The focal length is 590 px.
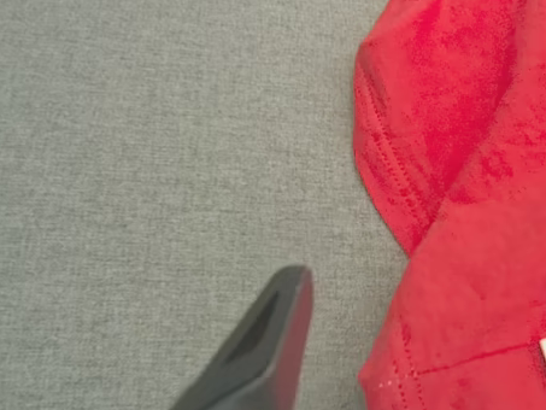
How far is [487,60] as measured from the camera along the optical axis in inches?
9.36

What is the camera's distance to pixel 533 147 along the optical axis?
7.95 inches

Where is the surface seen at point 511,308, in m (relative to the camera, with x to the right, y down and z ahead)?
(0.072, 0.031, 0.170)

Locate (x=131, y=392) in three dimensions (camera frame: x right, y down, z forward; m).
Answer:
(-0.045, 0.061, 0.201)

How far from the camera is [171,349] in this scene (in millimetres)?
207

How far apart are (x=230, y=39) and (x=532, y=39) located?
131mm

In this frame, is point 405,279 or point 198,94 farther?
point 198,94

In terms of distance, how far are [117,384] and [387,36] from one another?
166 mm

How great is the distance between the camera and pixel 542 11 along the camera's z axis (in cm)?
22.1

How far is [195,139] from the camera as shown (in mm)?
248

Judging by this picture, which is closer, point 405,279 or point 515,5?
point 405,279

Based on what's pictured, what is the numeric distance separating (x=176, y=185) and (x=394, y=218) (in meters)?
0.08

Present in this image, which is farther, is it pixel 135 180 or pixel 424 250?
pixel 135 180

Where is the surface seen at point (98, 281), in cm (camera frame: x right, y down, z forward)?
(-5.9, 2.7, 21.9)

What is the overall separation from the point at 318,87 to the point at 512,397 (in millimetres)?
159

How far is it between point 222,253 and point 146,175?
0.04 m

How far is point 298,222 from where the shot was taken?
0.752 feet

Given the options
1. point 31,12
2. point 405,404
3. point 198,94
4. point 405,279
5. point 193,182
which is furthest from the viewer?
point 31,12

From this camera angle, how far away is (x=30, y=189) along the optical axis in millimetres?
238

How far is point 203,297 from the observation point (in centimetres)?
21.5

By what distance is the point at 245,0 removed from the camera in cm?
29.2

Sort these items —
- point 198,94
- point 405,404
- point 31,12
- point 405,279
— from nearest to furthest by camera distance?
point 405,404
point 405,279
point 198,94
point 31,12

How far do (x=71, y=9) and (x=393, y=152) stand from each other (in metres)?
0.16
